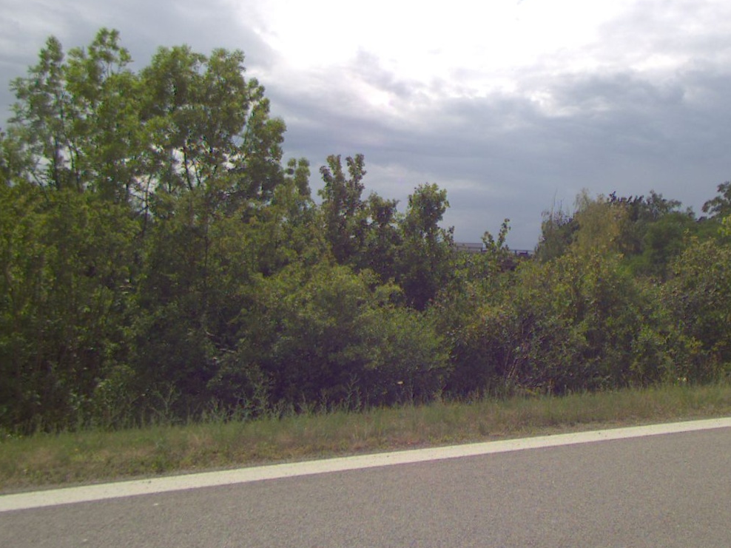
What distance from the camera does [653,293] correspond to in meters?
16.4

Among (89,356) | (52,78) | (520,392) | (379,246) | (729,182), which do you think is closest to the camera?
(89,356)

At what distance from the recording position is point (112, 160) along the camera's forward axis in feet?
50.3

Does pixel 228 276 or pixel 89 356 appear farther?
pixel 228 276

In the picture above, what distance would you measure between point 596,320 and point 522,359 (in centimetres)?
306

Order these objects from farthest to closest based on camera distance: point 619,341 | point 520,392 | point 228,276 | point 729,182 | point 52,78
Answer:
1. point 729,182
2. point 52,78
3. point 619,341
4. point 520,392
5. point 228,276

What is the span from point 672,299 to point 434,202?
593cm

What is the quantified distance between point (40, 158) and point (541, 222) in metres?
62.5

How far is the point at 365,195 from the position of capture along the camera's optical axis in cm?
1727

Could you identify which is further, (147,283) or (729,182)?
(729,182)

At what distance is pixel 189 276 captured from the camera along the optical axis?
12.2 meters

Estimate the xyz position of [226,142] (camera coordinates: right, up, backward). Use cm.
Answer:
(-378, 347, -2024)

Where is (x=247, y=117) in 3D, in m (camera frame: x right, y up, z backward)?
(-3.11, 4.00, -19.50)

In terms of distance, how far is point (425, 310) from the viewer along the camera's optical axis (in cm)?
1349

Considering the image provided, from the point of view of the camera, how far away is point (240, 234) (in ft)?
39.8

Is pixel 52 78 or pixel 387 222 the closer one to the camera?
pixel 387 222

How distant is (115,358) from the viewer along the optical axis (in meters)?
11.8

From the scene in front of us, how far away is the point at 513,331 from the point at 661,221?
50.2 metres

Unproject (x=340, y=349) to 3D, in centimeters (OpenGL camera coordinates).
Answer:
(-36, -110, -1112)

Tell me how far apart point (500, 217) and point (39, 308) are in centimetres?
994

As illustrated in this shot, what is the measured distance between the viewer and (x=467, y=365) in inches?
525

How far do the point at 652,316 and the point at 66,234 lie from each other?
39.0ft

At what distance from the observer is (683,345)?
15.4m
